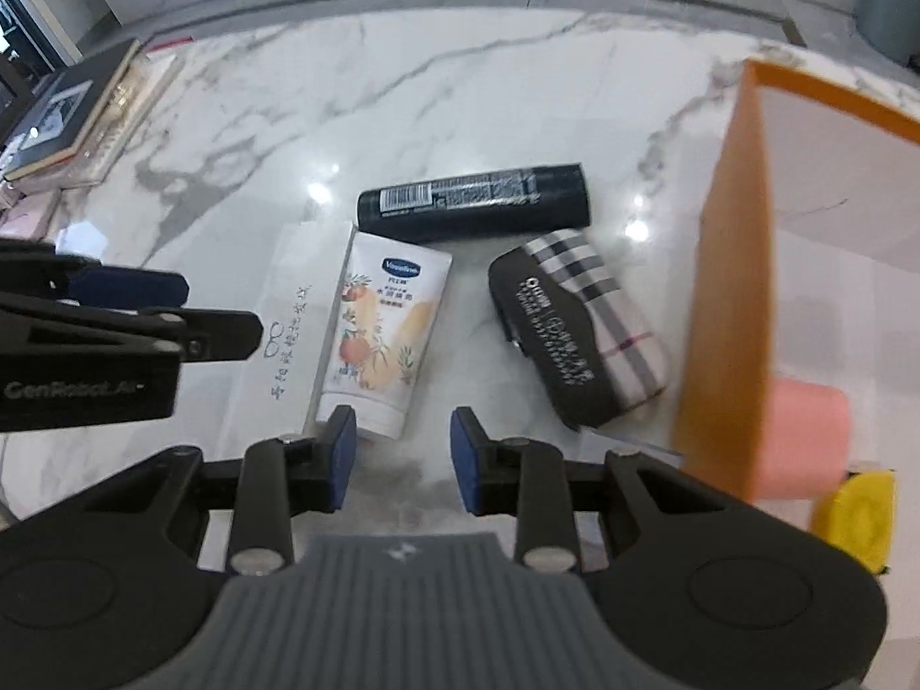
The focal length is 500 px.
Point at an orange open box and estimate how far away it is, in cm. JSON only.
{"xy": [739, 278], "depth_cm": 15.6}
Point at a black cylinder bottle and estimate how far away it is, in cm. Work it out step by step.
Position in the image: (473, 201)
Endpoints: (357, 218), (587, 195)
Apparent size = √((587 − 357)² + (218 − 195)²) = 231 px
Actual size ≈ 13.3 cm
Distance = focal length × actual size ÷ apparent size = 500 × 13.3 ÷ 231 = 28.8 cm
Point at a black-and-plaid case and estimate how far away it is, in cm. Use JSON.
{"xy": [579, 324], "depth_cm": 23.2}
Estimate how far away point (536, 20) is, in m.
0.41
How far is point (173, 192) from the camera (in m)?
0.40
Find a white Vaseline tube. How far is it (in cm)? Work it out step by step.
Position in the image: (383, 328)
Endpoints: (335, 324), (425, 348)
Apparent size = √((425 − 335)² + (348 − 324)²) = 93 px
Actual size ≈ 4.8 cm
Distance = focal length × actual size ÷ apparent size = 500 × 4.8 ÷ 93 = 25.8 cm
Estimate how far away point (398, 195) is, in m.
0.29
